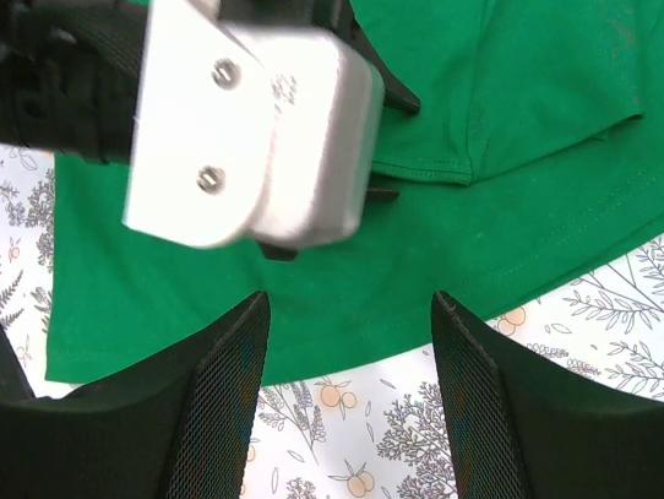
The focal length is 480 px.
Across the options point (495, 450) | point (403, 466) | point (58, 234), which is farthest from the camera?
point (58, 234)

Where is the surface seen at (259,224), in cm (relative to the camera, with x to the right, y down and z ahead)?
(-1.4, -0.5, 9.3)

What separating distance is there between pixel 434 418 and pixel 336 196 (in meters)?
0.182

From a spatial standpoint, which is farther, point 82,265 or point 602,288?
point 82,265

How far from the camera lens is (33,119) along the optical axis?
15.6cm

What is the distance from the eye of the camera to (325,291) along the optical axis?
0.268 metres

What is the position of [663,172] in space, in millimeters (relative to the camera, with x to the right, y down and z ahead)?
(155, -36, 216)

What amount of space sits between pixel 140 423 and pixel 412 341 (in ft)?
0.652

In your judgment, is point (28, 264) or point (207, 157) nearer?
point (207, 157)

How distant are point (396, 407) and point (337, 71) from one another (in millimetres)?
204

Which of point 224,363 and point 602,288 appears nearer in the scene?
point 224,363

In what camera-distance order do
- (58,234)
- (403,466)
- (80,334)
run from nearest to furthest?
(403,466), (80,334), (58,234)

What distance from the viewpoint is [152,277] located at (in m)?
0.310

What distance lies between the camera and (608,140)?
0.226 meters

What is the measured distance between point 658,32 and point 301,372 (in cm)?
25.1

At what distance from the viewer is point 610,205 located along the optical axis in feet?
0.730

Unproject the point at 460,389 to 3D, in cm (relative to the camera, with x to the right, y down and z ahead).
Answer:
(2.9, 3.2, 11.0)

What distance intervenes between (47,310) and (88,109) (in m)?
0.240

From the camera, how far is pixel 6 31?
14.0 centimetres

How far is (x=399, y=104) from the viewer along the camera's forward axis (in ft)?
0.775

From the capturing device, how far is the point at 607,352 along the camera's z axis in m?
0.218

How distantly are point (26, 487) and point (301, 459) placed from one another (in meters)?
0.235

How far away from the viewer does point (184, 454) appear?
7.9 centimetres
